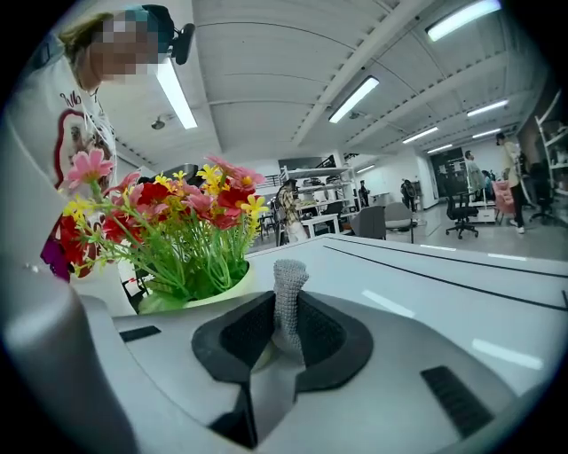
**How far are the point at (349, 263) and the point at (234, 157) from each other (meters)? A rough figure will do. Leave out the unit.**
4.1

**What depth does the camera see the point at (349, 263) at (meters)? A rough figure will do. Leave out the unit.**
0.3

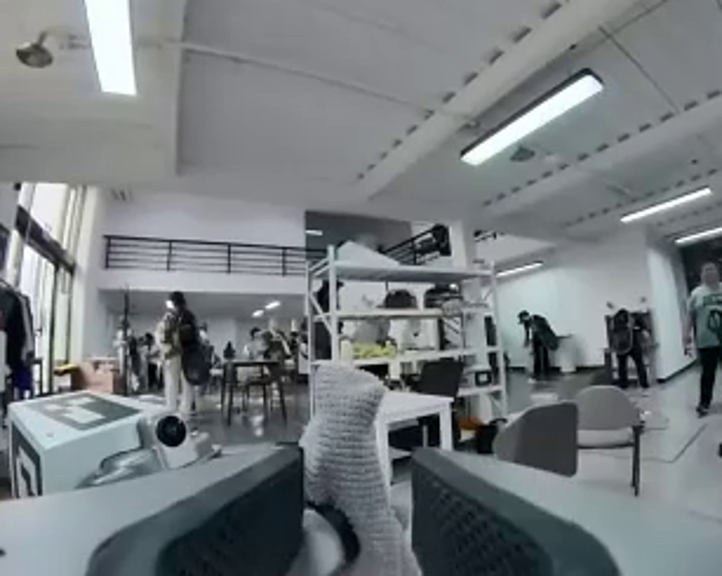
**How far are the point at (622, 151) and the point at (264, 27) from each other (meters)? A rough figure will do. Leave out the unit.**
3.5

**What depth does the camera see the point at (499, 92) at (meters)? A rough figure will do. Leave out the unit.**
2.2

